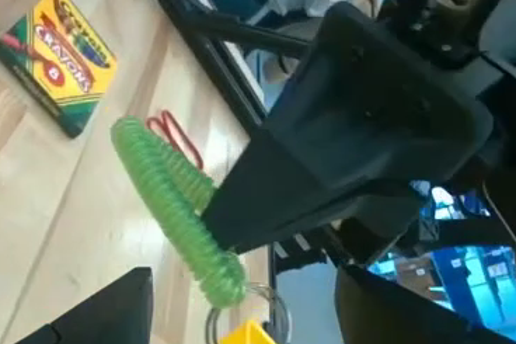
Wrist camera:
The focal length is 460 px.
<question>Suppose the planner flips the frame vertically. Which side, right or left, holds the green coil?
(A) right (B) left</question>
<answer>(B)</answer>
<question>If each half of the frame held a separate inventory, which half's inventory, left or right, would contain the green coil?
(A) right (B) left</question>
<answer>(B)</answer>
